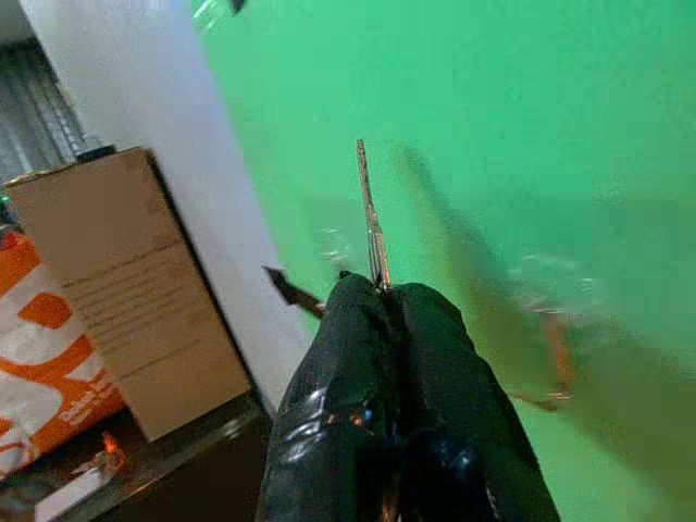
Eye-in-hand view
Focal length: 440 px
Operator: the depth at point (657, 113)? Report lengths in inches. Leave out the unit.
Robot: 2.5
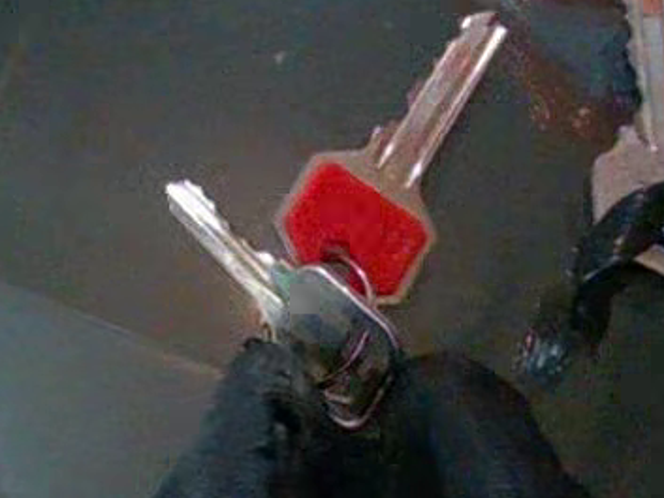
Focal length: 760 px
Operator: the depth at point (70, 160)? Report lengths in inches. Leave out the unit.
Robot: 5.1
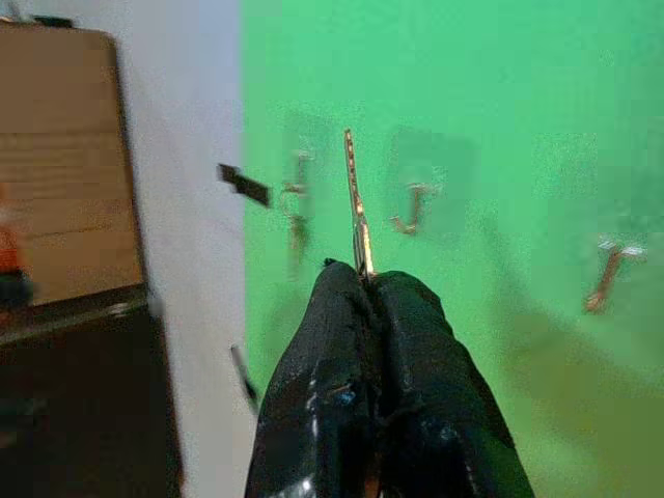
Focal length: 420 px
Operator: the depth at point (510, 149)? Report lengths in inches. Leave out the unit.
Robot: 6.2
